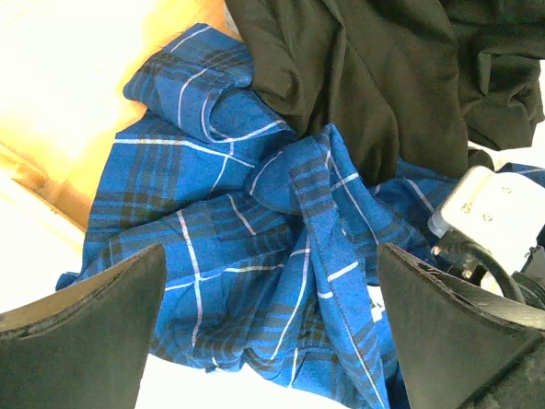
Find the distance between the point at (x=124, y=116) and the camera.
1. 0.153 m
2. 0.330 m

2. 0.330 m

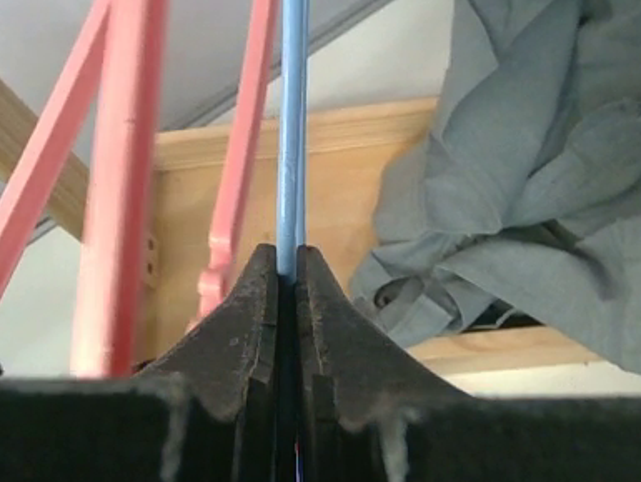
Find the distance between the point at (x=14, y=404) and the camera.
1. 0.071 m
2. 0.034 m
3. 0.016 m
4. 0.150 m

2. 0.034 m

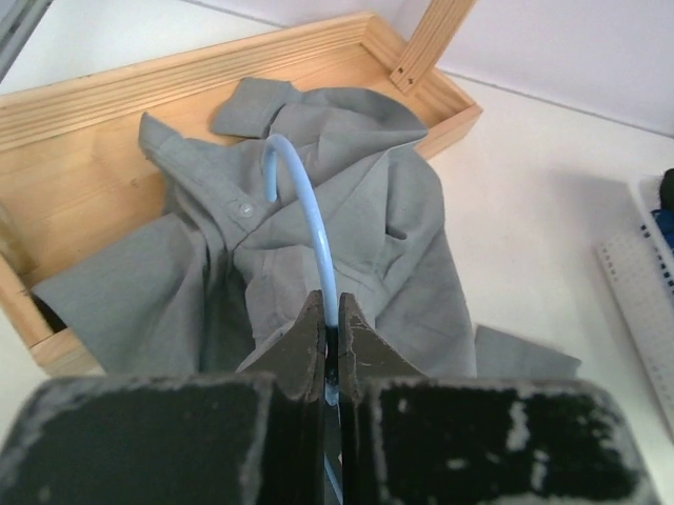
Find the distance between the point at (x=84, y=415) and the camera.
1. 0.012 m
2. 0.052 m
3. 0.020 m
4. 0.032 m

4. 0.032 m

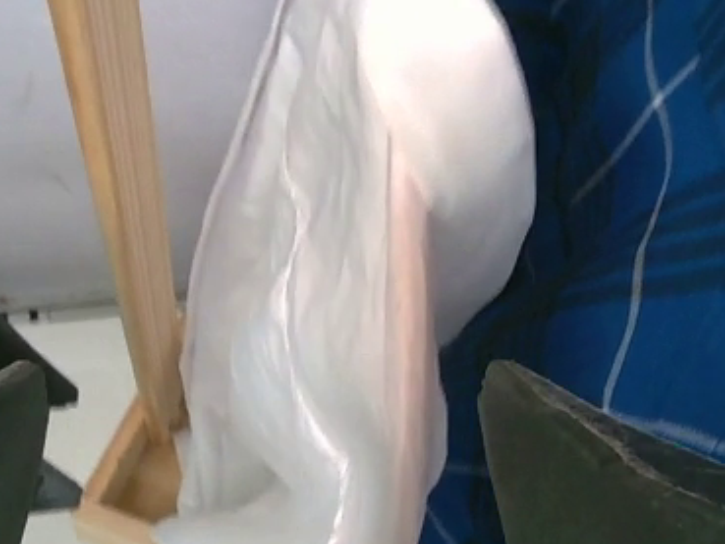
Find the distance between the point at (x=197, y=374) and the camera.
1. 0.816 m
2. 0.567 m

2. 0.567 m

